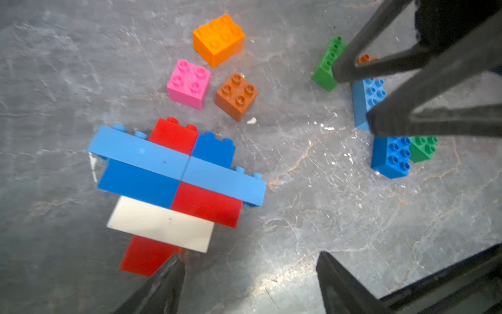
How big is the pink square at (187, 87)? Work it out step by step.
Real span ≈ 3.7 cm
Edge pixels: (182, 103), (195, 65)
Span in pixels = sqrt((195 - 182)^2 + (103 - 65)^2) = 40 px
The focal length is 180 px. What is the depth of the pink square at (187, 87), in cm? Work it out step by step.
Distance = focal length * real span / span in pixels = 180 * 3.7 / 40 = 16.6 cm
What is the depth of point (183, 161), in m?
0.132
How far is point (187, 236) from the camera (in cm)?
11.9
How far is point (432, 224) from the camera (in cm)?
21.6
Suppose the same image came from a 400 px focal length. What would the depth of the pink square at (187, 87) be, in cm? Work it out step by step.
Distance = focal length * real span / span in pixels = 400 * 3.7 / 40 = 37.0 cm
